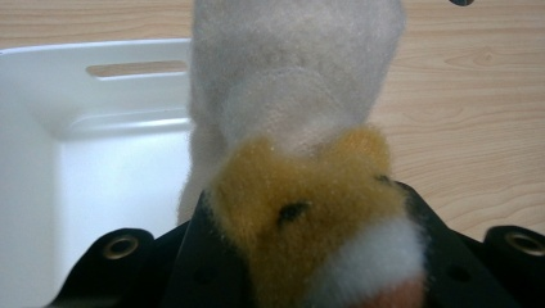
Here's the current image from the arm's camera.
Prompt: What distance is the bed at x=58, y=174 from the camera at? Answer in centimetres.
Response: I don't see any bed in this image.

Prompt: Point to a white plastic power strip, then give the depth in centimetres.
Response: The camera can't see the white plastic power strip from here.

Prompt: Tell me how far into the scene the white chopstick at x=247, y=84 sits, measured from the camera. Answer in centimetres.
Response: I can't tell, because I don't see any white chopstick.

